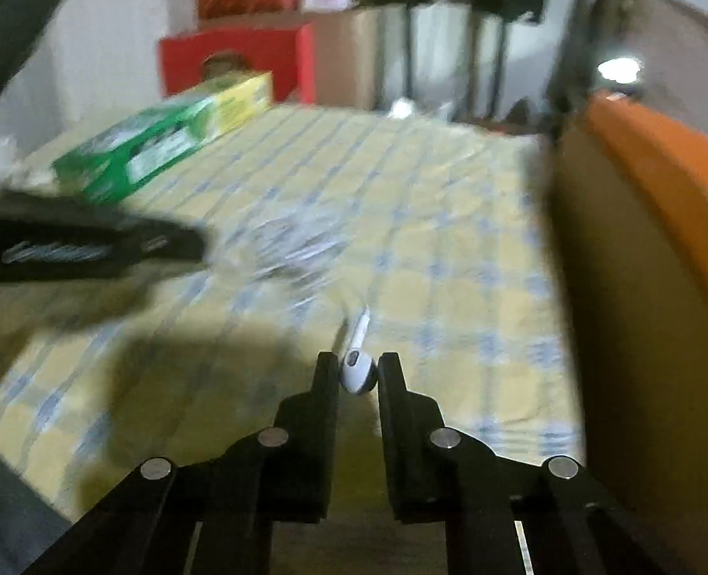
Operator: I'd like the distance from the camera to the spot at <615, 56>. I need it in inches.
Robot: about 24.7 in
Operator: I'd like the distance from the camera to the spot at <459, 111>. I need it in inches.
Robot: about 27.9 in
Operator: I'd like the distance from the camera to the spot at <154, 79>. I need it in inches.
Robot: about 22.5 in
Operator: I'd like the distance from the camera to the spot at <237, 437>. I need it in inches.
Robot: about 5.0 in
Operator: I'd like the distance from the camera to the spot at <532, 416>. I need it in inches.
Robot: about 5.2 in
